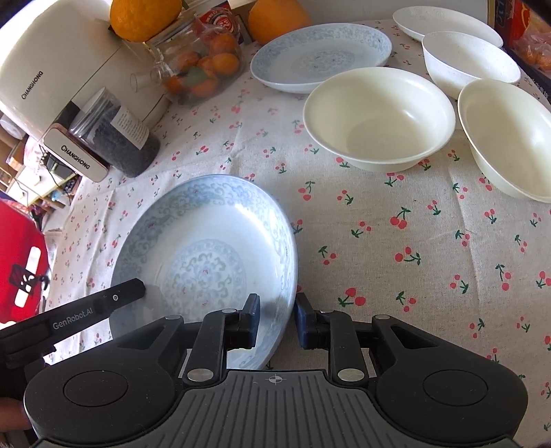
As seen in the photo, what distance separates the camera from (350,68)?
24.8 cm

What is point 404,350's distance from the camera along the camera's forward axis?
0.06 m

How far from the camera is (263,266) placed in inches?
6.47

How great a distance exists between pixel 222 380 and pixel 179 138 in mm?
315

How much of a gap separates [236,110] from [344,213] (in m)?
0.19

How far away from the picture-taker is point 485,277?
0.419 feet

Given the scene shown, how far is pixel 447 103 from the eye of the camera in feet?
0.46

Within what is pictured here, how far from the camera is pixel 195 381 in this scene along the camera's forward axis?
53mm

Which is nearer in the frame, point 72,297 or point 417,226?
point 417,226

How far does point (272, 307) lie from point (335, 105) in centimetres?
17.1

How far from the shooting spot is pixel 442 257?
146mm

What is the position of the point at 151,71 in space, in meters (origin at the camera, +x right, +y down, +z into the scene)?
(-0.172, -0.228, 0.267)

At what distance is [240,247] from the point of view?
0.584 feet

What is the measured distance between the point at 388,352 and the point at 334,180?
155 mm

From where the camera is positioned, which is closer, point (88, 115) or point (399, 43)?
point (88, 115)

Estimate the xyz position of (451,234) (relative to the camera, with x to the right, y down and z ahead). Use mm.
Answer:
(121, -2, 149)

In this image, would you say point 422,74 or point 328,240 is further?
point 422,74

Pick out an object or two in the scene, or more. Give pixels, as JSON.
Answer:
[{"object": "plain white plate", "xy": [444, 20]}]
